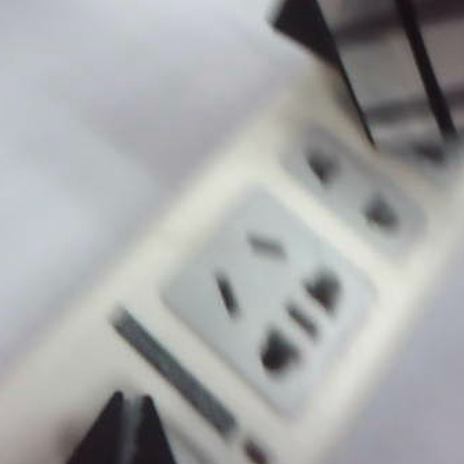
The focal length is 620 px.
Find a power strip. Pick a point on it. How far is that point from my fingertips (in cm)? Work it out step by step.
Where the fingertips would meet: at (131, 406), depth ≈ 9.5 cm
Power strip: at (376, 223), depth ≈ 14.0 cm
Ahead = object depth − fingertip depth = 14.0 − 9.5 = 4.5 cm
Right of the fingertips ≈ 5.0 cm
Down from the fingertips ≈ -2.3 cm
Distance = √(ahead² + right² + down²) = √(4.5² + 5.0² + (-2.3)²) = 7.1 cm
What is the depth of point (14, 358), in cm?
14.4
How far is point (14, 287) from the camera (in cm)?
15.1
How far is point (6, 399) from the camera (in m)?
0.110
